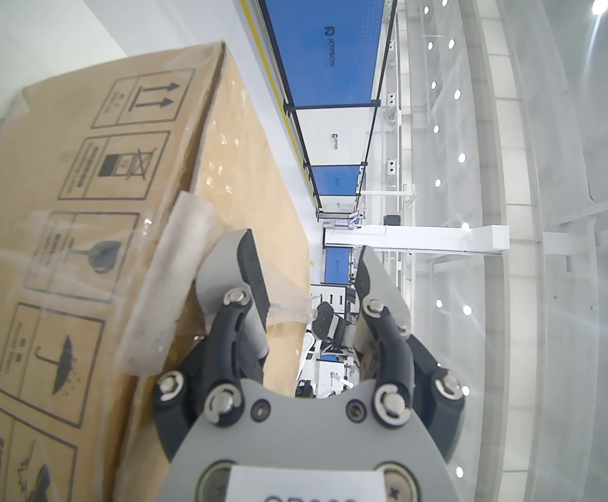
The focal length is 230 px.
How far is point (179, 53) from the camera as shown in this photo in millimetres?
107

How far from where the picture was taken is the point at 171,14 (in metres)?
0.914

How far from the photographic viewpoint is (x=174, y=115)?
9.2 centimetres

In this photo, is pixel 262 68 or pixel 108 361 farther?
pixel 262 68

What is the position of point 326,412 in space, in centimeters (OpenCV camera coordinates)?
(0.5, 4.5, 6.2)

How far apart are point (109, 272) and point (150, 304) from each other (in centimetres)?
1.7

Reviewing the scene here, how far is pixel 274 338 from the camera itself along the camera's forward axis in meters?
0.211

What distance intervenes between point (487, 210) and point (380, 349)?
9.327 metres

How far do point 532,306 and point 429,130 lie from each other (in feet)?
22.829

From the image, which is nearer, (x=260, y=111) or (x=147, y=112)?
(x=147, y=112)

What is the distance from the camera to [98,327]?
69 mm

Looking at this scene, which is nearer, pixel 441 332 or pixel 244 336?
pixel 244 336

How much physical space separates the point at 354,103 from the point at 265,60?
1.125 meters

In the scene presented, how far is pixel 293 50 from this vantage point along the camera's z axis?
2027mm

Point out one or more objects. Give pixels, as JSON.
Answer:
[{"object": "clear tape strip", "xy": [156, 275]}]

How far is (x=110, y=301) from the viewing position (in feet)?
0.230

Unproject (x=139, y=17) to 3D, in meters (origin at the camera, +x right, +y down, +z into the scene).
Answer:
(-0.643, -0.882, 0.762)

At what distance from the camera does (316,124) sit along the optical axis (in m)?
3.035
